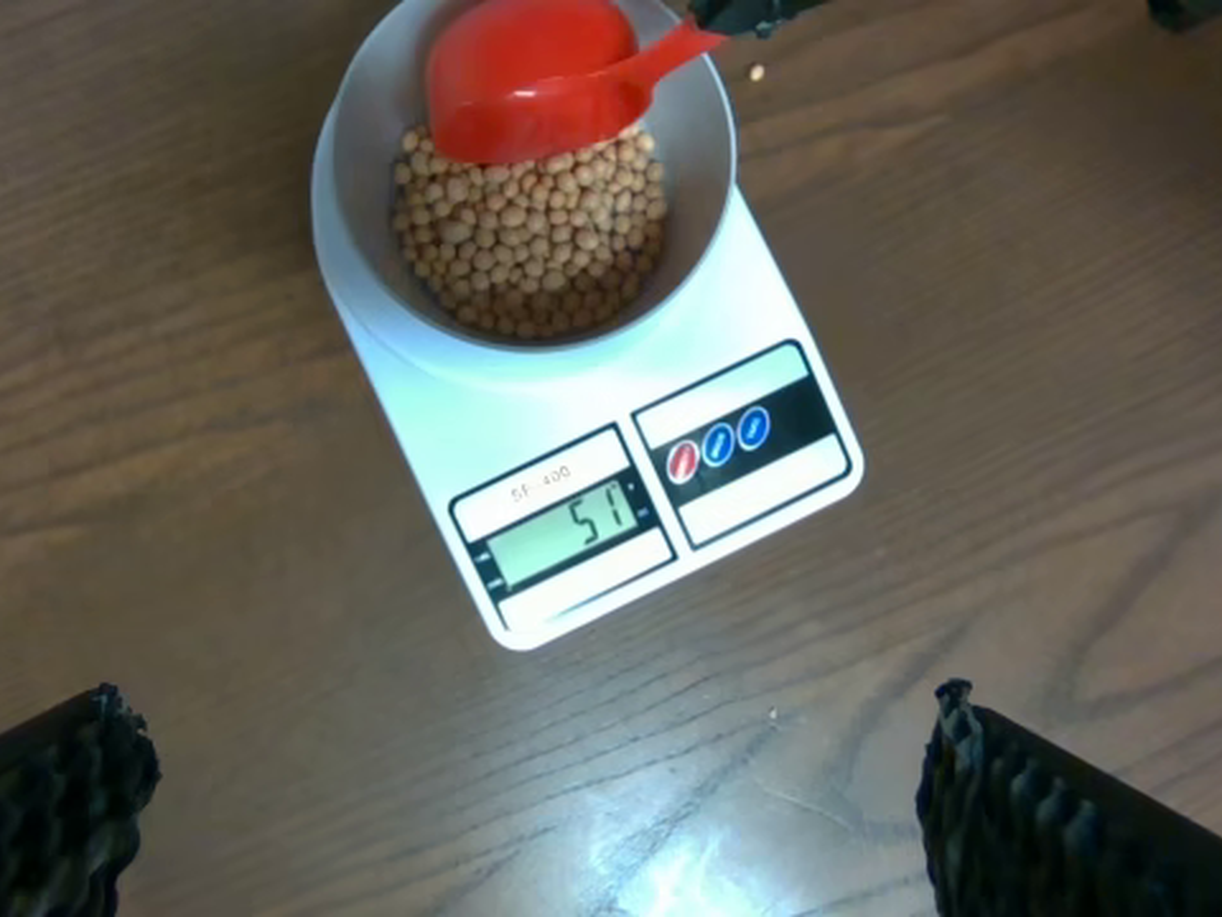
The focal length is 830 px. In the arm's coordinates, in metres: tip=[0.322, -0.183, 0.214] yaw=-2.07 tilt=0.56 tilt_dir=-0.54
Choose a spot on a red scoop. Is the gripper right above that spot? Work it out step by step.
Red scoop: at (540, 77)
Where the gripper would land: (525, 612)
Error right in the image ≈ 0.002 m
Error up in the image ≈ 0.143 m
Image right, in the arm's axes = (cos(yaw), sin(yaw)) = (cos(-2.07), sin(-2.07)) = (-0.479, -0.878)
Image up, in the arm's axes = (-sin(yaw), cos(yaw)) = (0.878, -0.479)
Move = error right × image right + error up × image up = 0.002 × (-0.479, -0.878) + 0.143 × (0.878, -0.479) = (0.125, -0.070) m
New position = tip + move = (0.322, -0.183) + (0.125, -0.070) = (0.447, -0.253) m
Distance to move = √(0.125² + (-0.070)²) = 0.143 m
Lined up (within 0.02 m)? 0.143 ≥ 0.02, so no
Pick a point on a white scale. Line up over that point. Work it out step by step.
White scale: at (619, 454)
Where the gripper would land: (525, 612)
Error right in the image ≈ 0.033 m
Error up in the image ≈ 0.057 m
Image right, in the arm's axes = (cos(yaw), sin(yaw)) = (cos(-2.07), sin(-2.07)) = (-0.479, -0.878)
Image up, in the arm's axes = (-sin(yaw), cos(yaw)) = (0.878, -0.479)
Move = error right × image right + error up × image up = 0.033 × (-0.479, -0.878) + 0.057 × (0.878, -0.479) = (0.034, -0.056) m
New position = tip + move = (0.322, -0.183) + (0.034, -0.056) = (0.356, -0.239) m
Distance to move = √(0.034² + (-0.056)²) = 0.066 m
Lined up already (within 0.02 m)? 0.066 ≥ 0.02, so no
